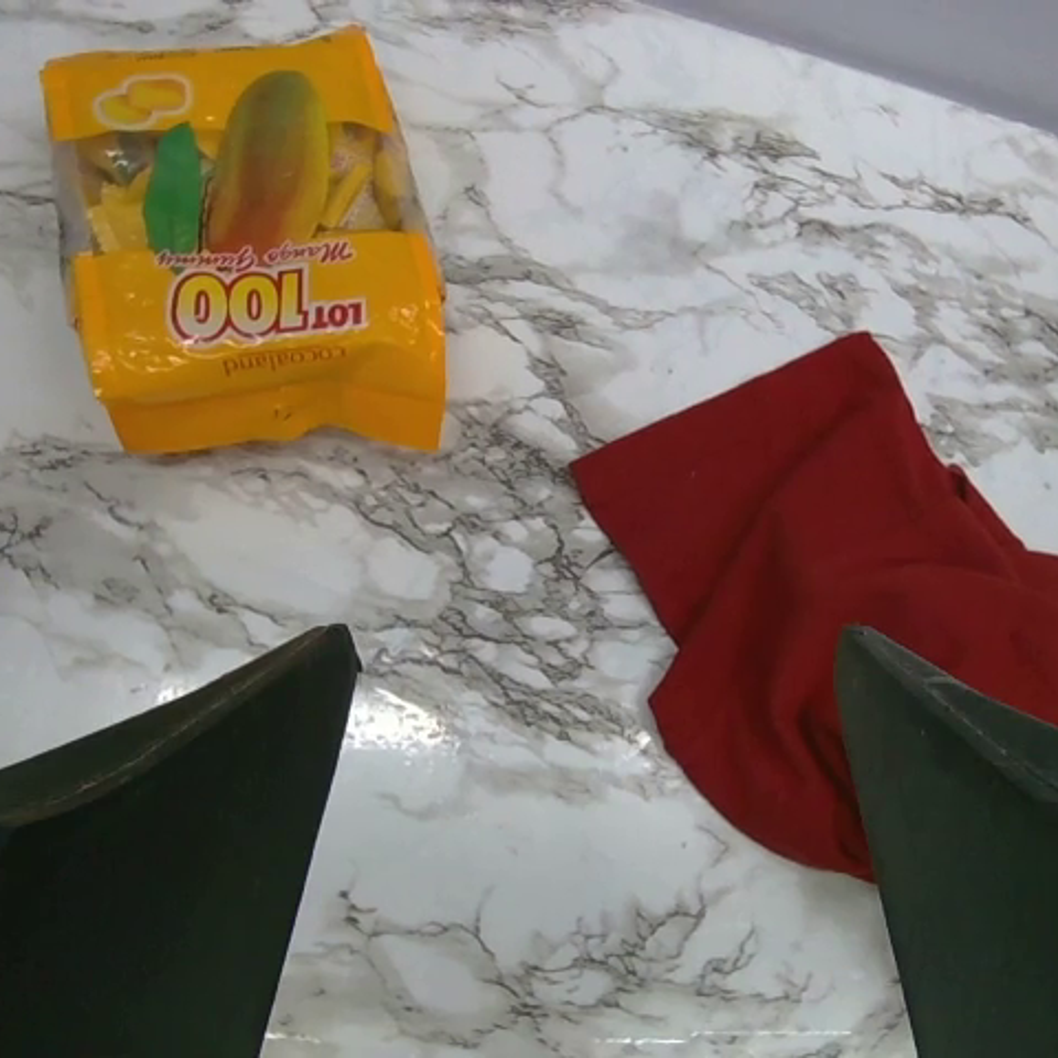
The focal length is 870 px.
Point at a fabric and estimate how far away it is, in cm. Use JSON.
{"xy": [790, 512], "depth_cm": 40.2}
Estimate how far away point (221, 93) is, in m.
0.33
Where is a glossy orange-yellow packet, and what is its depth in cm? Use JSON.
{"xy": [252, 281], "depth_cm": 31.9}
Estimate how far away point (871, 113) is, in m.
0.52
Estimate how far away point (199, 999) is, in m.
0.10
